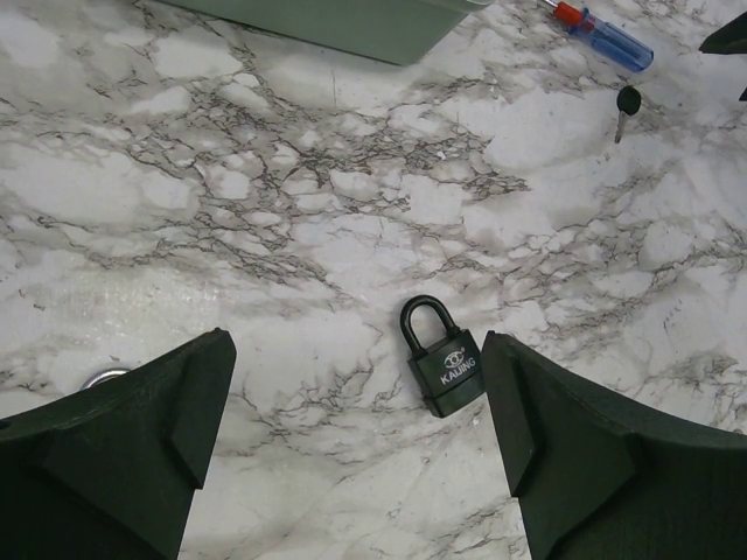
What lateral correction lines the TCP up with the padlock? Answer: Right: 2.3 in.
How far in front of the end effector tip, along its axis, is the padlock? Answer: 3.6 in.
